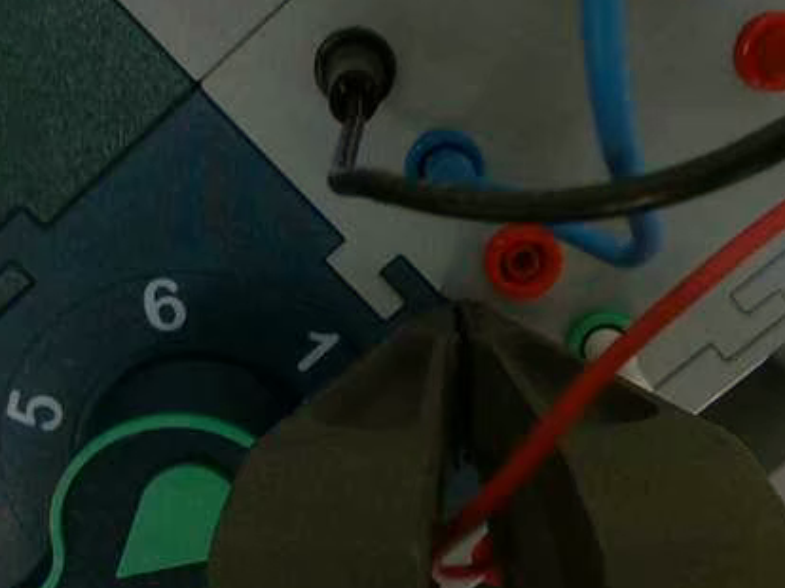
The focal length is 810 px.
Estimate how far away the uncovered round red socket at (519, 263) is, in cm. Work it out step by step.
Actual size ≈ 1.4 cm
Opposite edges: (484, 263), (564, 263)
Size in pixels = 564 - 484 = 80 px
Distance = focal length × actual size / size in pixels = 810 × 1.4 / 80 = 14.2 cm
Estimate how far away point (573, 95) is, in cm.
13.9
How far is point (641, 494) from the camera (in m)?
0.073
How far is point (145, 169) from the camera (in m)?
0.138
